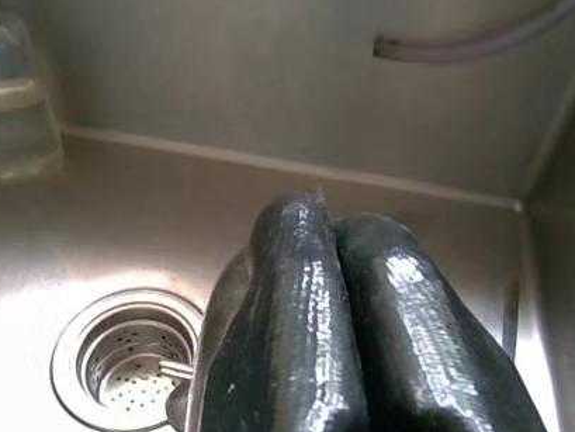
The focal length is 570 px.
How far back from the lens is the drain @ (x=127, y=358), in centimetres?
Answer:
37.2
Find the depth of pixel (x=56, y=344). (in centimetres)
Answer:
36.7
I want to know how far pixel (x=99, y=89) is from the camera. (in centimetres)
Answer:
47.8
